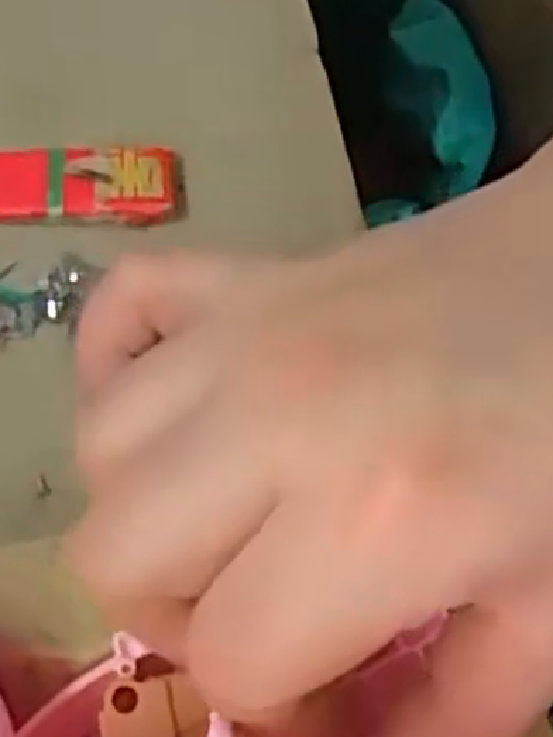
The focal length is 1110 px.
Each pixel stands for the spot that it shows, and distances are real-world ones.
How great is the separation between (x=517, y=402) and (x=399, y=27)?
0.666m

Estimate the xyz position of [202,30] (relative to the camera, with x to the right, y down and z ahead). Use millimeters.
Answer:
(-23, -102, 338)

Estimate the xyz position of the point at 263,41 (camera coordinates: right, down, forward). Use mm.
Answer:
(-4, -97, 334)

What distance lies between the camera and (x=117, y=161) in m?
0.305

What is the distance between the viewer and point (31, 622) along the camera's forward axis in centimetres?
21.0

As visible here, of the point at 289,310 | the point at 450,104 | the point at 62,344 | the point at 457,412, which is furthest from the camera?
the point at 450,104

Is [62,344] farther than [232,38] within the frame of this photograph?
No

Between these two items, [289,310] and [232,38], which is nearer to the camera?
[289,310]

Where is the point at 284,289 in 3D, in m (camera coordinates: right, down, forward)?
(0.001, -0.012, 0.177)

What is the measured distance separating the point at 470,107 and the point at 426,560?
651 mm

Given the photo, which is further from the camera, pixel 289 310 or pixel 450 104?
pixel 450 104

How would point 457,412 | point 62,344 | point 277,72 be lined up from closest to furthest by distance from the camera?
point 457,412
point 62,344
point 277,72

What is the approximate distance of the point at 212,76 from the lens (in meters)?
0.330

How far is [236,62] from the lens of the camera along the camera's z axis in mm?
332

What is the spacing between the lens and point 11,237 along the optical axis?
0.301 meters

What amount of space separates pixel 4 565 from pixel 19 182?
0.418 ft

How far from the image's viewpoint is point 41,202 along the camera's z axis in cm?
30.1

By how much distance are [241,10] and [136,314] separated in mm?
181

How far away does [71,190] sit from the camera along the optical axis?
0.302 m

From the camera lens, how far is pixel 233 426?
0.163 meters

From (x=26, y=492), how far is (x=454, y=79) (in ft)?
1.903

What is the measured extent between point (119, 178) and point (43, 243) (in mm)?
28

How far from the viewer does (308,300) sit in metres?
0.173
